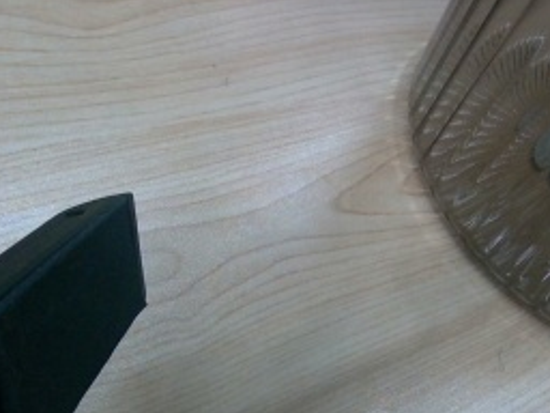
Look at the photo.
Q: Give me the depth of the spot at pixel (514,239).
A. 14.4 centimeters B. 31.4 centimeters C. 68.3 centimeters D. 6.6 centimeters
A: A
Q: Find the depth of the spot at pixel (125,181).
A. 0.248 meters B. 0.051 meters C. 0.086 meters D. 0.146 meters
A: D
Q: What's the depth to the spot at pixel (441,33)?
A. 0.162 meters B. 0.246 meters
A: A
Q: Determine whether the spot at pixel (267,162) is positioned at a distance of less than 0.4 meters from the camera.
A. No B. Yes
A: B
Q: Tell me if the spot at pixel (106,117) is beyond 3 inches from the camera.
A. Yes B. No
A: A
